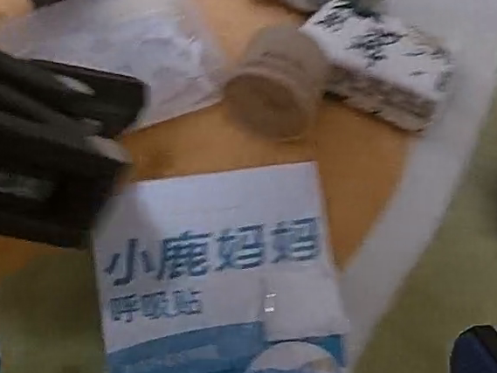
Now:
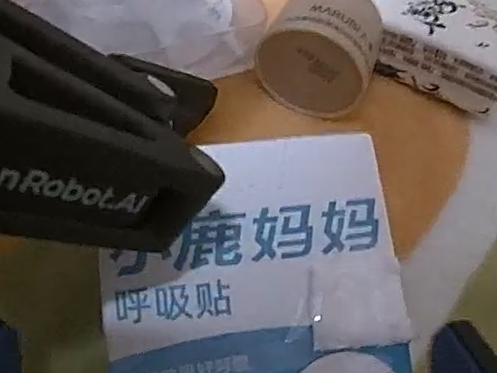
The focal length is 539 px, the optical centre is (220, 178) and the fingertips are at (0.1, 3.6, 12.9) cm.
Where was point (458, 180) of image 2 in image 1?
[393, 194]
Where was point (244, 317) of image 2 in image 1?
[211, 316]
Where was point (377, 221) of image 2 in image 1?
[318, 236]
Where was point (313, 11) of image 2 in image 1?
[263, 57]
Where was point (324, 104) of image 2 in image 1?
[282, 131]
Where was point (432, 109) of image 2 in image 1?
[375, 130]
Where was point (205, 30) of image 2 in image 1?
[179, 73]
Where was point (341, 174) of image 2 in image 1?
[288, 197]
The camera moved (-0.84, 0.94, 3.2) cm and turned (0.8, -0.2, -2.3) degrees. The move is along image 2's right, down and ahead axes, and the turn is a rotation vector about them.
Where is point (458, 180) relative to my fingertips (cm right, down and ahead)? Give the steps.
Same point in image 1: (393, 194)
Lens distortion: too large to triangulate
Depth by eye ≈ 14.8 cm
Right of the camera ≈ 7.0 cm
Down from the camera ≈ 0.1 cm
Offset = (right, down, depth) - fingertips = (7.0, 0.1, 14.8) - (0.1, 3.6, 12.9) = (6.9, -3.5, 1.9) cm
Between the fingers? no
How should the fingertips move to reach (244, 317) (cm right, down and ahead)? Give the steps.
Same point in image 1: (211, 316)
Lens distortion: small
Without the rotation = (211, 316) rotated by (-0.8, 0.2, 2.3) degrees = (207, 324)
Shift in x = 207 - 244 = -37 px
Pixels from centre = 207 - 220 = -13 px
Depth = (focal length · move right - pixels from centre · move ahead) / shift = (539 · (-0.84) - (-13) · 3.2) / (-37) = (-452.76 - (-41.6)) / (-37) = -411.16 / (-37) = 11.1 cm
Right of the camera = (x - centre x) · depth / focal length = (244 - 220) · 11.1 / 539 = 0.5 cm
Down from the camera = (y - centre y) · depth / focal length = (317 - 178) · 11.1 / 539 = 2.9 cm
Offset = (right, down, depth) - fingertips = (0.5, 2.9, 11.1) - (0.1, 3.6, 12.9) = (0.4, -0.7, -1.8) cm
Between the fingers? maybe
